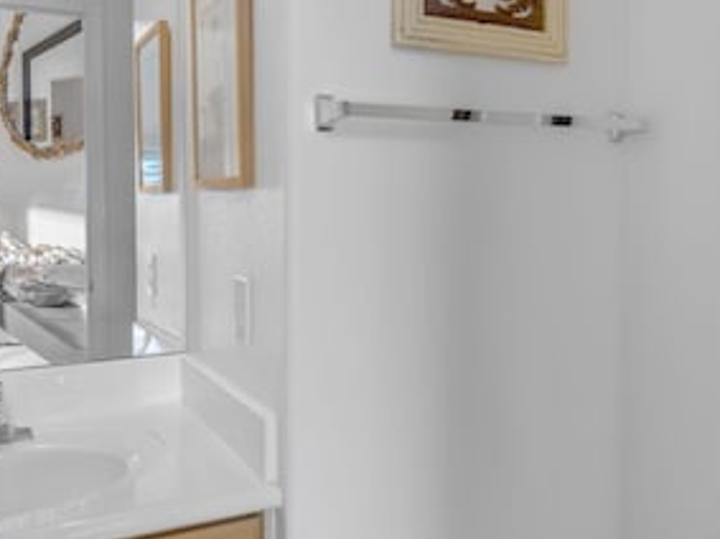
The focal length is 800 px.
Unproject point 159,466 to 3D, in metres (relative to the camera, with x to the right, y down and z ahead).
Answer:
(-0.34, 0.33, 1.37)

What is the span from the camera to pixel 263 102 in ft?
4.28

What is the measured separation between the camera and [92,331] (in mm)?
1727

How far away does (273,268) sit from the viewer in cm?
128

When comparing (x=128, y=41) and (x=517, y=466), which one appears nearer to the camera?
(x=517, y=466)

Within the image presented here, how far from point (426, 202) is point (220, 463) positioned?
56 centimetres

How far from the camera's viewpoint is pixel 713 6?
4.25 ft

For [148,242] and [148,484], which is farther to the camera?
[148,242]

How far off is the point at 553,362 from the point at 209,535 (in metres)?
0.65

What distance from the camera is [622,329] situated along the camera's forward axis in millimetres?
1505

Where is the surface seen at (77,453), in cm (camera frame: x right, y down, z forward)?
(-51, 33, 147)

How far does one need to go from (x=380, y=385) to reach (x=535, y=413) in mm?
315

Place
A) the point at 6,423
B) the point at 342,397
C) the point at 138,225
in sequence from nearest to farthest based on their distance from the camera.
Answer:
1. the point at 342,397
2. the point at 6,423
3. the point at 138,225

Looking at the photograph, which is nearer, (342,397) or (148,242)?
(342,397)

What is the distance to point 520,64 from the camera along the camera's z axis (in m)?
1.37

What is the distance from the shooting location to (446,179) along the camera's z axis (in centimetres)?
132

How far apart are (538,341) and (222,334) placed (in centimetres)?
58

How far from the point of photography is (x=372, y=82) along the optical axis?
1254mm

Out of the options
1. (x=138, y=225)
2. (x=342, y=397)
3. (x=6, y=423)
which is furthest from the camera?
(x=138, y=225)

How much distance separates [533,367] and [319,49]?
66 centimetres

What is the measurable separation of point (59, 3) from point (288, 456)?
1.10 metres

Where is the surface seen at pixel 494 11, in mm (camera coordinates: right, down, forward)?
(231, -443, 1332)

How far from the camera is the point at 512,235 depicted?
1.38 metres
